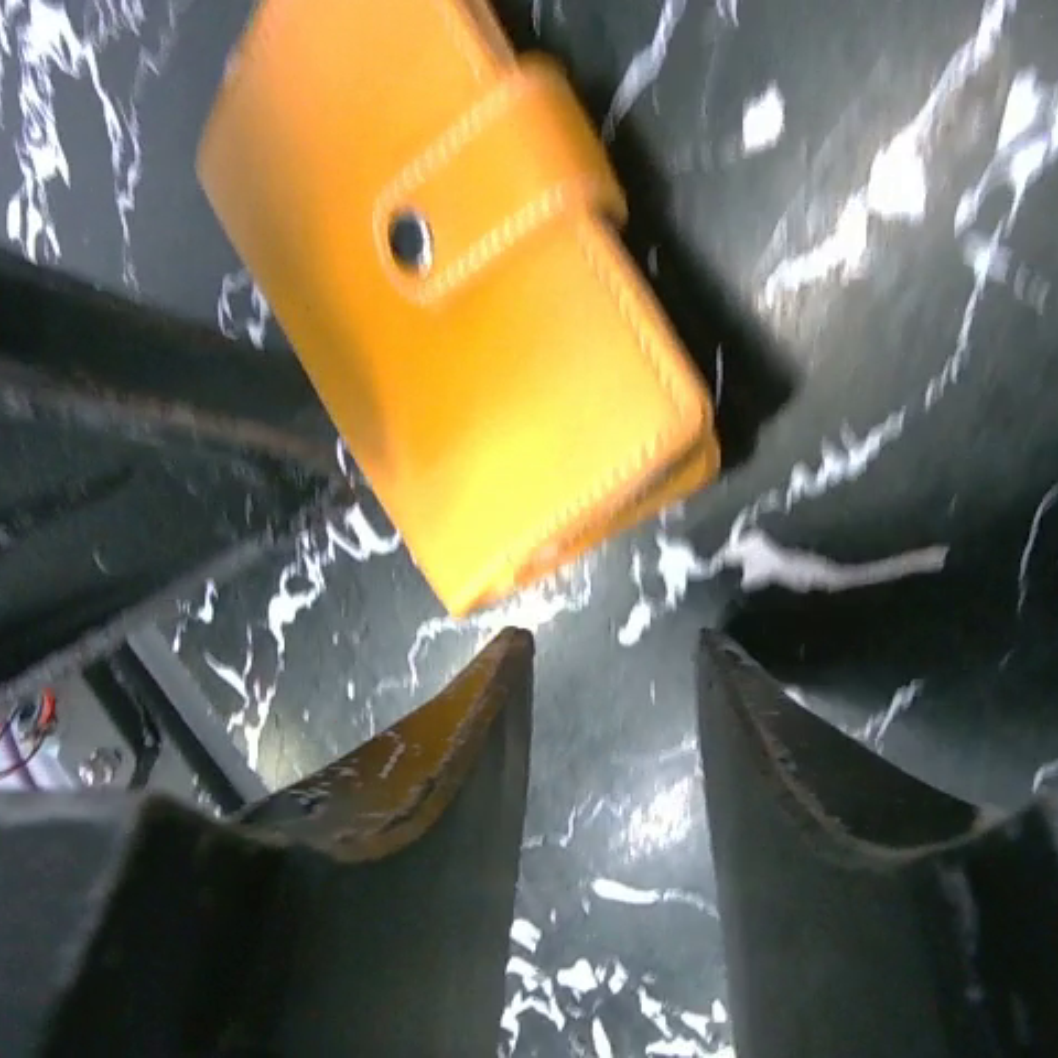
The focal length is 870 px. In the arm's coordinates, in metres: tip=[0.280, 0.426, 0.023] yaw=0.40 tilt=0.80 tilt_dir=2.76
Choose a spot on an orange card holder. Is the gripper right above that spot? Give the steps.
Orange card holder: pixel (411, 186)
Where the gripper would land: (656, 626)
Error right in the picture ≈ -0.031 m
Error up in the picture ≈ 0.076 m
Picture right, in the arm's axes = (cos(yaw), sin(yaw)) = (cos(0.40), sin(0.40)) = (0.921, 0.389)
Picture up, in the arm's axes = (-sin(yaw), cos(yaw)) = (-0.389, 0.921)
Move = error right × picture right + error up × picture up = -0.031 × (0.921, 0.389) + 0.076 × (-0.389, 0.921) = (-0.058, 0.058) m
Goal = tip + move = (0.280, 0.426) + (-0.058, 0.058) = (0.222, 0.484) m
Distance to move = √((-0.058)² + 0.058²) = 0.082 m
Lined up (within 0.02 m)? 0.082 ≥ 0.02, so no
